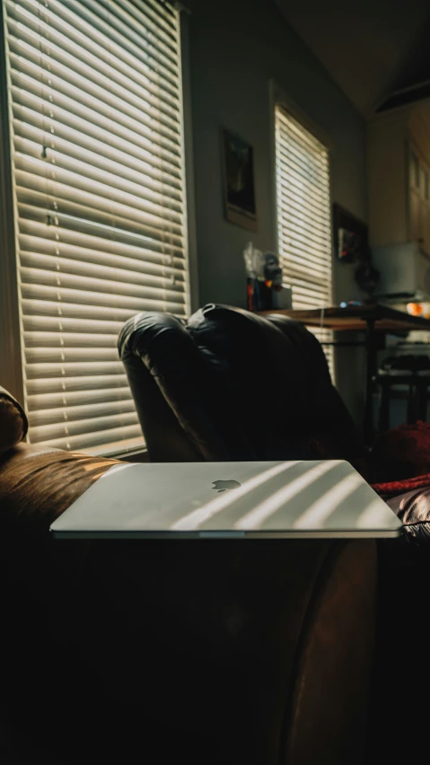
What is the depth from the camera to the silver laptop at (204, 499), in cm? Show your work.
Opposite edges: (52, 524), (400, 521)
Physical size across the view ≈ 35.1 cm
Size in the image = √((400 - 52)² + (524 - 521)²) = 348 px
Focal length ≈ 500 px
Depth = focal length × physical size / size in the image = 500 × 35.1 / 348 = 50.4 cm
